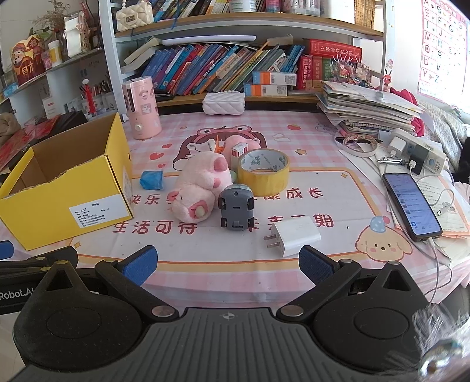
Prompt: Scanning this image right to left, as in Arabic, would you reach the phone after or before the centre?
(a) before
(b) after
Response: (a)

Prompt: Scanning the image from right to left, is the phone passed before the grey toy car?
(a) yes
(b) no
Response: (a)

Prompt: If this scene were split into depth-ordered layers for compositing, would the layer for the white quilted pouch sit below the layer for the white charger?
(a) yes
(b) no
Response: (a)

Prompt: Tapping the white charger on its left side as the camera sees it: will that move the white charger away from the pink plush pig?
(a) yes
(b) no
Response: (a)

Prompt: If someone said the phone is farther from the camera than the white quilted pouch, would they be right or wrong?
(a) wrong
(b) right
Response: (a)

